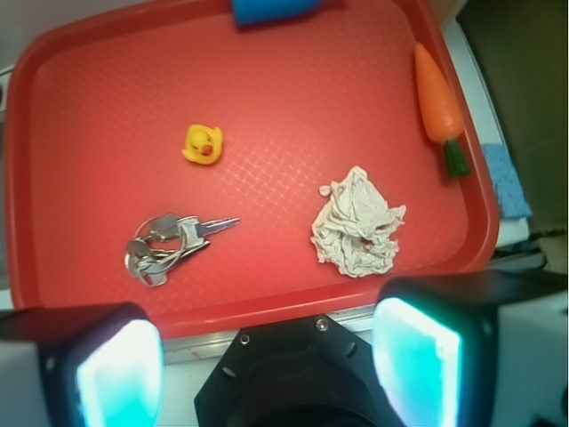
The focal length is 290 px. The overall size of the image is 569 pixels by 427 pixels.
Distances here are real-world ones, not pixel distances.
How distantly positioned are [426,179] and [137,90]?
274 mm

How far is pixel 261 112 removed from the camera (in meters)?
0.261

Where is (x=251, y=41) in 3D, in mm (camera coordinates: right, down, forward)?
(-18, -167, 271)

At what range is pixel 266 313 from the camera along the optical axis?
0.736 ft

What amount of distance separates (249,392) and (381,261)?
13.7 centimetres

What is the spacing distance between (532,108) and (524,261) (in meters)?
0.134

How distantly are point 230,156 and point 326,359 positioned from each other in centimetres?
18.2

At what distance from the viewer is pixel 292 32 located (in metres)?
0.271

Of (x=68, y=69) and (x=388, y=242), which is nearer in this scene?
(x=388, y=242)

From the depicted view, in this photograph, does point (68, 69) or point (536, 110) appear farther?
point (68, 69)

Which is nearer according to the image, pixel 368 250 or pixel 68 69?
pixel 368 250

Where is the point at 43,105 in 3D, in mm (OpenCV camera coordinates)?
(-224, -110, 270)

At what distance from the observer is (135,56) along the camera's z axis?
27.2cm

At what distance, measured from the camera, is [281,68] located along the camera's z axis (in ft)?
0.873

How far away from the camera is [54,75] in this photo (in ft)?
0.896

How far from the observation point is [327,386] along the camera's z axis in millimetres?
178

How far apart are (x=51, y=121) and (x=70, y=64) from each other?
0.203 ft

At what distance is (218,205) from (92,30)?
22.2 cm

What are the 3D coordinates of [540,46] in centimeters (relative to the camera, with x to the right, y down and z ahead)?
(21.8, -13.7, 20.3)

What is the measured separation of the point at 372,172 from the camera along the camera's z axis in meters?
0.251

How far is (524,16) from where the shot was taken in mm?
207
